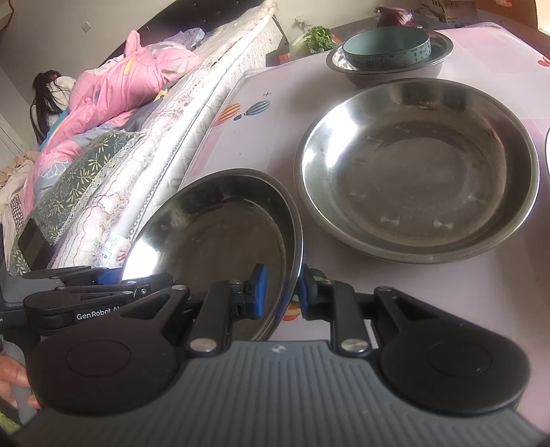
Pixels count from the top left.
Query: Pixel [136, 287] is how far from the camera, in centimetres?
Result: about 17.8 centimetres
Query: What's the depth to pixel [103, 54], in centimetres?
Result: about 160.4 centimetres
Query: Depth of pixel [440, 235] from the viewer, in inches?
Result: about 6.0 inches
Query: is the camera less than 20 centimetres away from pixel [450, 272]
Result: yes
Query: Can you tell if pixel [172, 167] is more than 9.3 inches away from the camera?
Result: yes
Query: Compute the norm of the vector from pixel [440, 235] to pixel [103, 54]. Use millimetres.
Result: about 2676 millimetres
